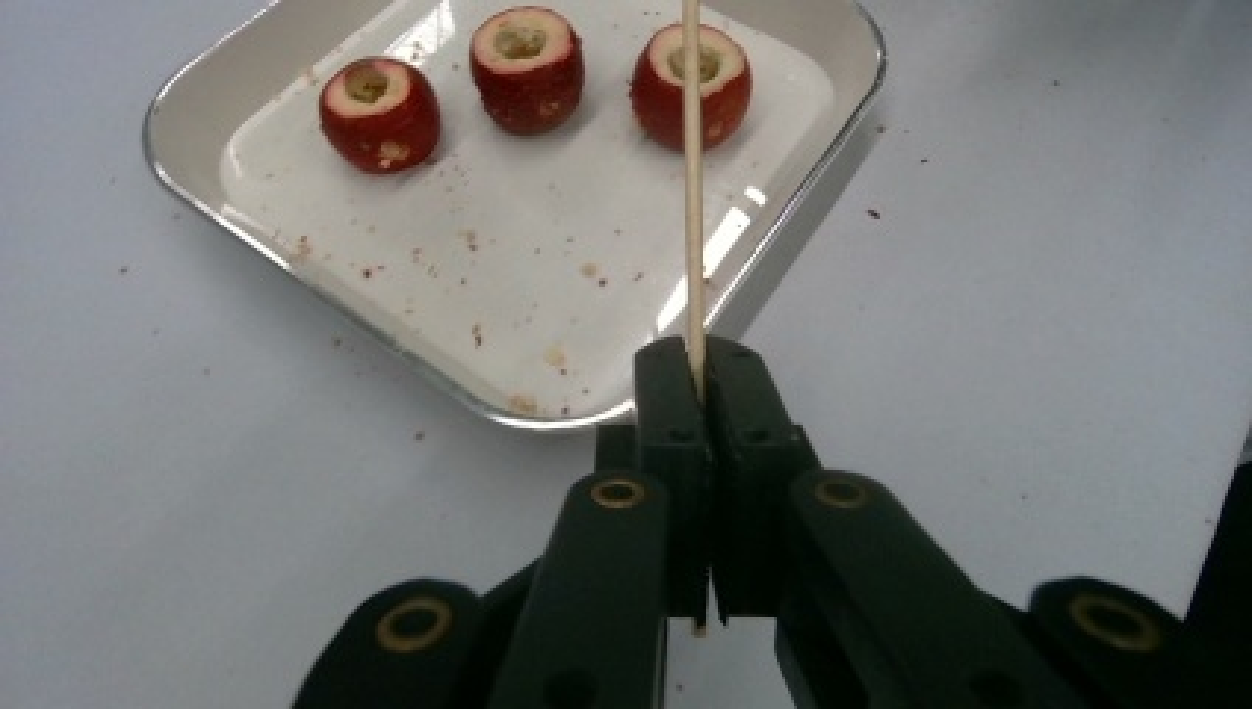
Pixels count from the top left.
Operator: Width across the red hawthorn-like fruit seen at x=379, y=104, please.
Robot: Roughly 2.8 centimetres
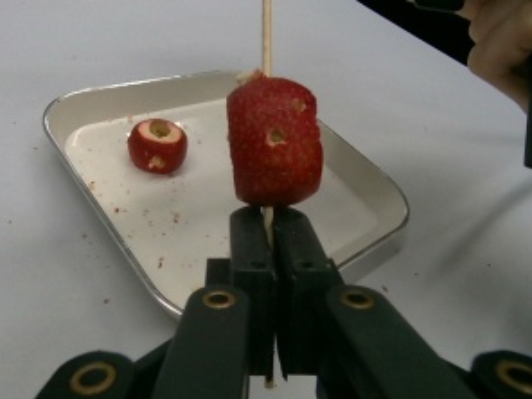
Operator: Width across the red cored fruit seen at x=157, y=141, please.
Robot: Roughly 2.8 centimetres
